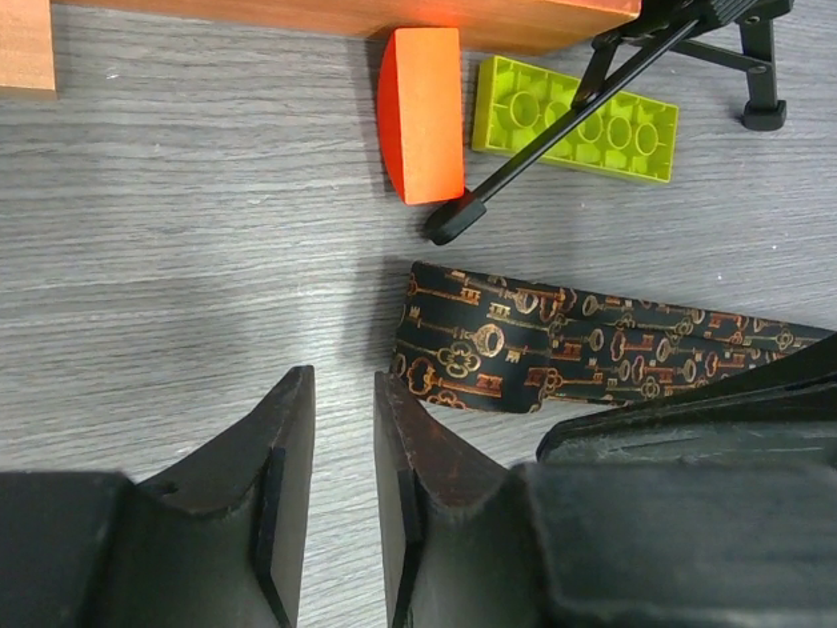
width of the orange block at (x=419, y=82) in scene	3 cm
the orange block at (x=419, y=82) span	5 cm
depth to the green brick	23 cm
